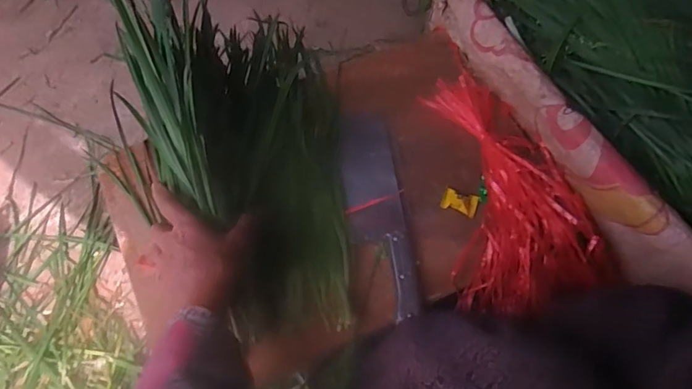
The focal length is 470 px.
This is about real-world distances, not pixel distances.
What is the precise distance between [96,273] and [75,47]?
2.016 feet

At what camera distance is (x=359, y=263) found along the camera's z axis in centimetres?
53.4

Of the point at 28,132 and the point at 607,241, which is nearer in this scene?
the point at 607,241

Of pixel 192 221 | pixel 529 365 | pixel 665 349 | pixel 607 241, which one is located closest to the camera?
pixel 529 365

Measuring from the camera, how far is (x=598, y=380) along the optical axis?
311 mm

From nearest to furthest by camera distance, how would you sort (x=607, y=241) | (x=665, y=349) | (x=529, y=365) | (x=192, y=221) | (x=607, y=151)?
(x=529, y=365)
(x=665, y=349)
(x=192, y=221)
(x=607, y=151)
(x=607, y=241)

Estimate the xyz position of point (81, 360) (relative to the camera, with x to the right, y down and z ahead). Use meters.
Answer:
(-0.432, 0.271, 0.762)

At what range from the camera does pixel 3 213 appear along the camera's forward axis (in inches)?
37.12

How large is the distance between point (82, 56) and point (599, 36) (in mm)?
1112

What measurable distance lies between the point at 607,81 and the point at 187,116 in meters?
0.489

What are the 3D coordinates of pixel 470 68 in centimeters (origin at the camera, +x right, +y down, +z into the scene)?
(16.7, -16.9, 62.6)

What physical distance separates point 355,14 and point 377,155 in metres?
0.677

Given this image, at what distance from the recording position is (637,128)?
53.4 cm

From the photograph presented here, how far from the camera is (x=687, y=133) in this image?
50.3 cm

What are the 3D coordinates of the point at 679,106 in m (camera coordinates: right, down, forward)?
(0.364, -0.096, 0.510)

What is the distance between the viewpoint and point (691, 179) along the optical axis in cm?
51.1

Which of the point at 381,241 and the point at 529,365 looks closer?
the point at 529,365

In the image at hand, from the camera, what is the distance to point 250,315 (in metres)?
0.505

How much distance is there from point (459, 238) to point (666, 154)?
0.243m

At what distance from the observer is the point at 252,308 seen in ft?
1.669

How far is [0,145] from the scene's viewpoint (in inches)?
40.13

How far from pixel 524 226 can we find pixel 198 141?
1.221 feet
